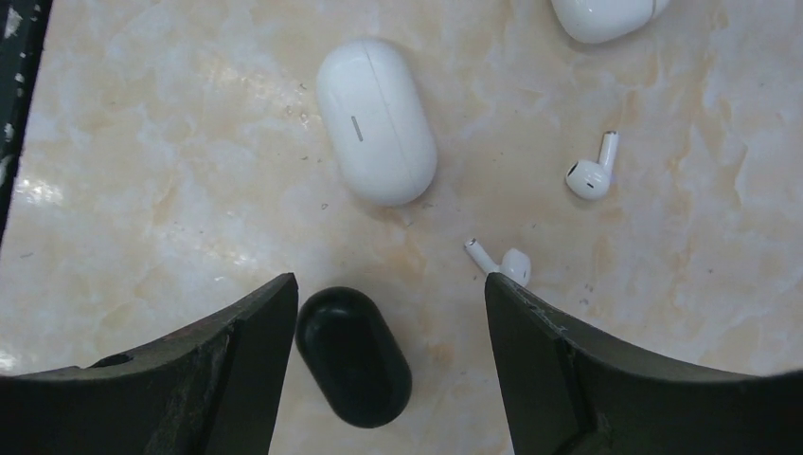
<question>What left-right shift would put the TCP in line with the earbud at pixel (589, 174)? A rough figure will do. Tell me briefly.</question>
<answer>About 8 cm right.</answer>
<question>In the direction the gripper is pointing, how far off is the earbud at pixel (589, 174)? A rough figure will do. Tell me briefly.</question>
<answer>Roughly 5 cm ahead of the tips.</answer>
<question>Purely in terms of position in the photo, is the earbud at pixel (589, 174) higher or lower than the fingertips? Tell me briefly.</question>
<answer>In the photo, the earbud at pixel (589, 174) appears higher than the fingertips.</answer>
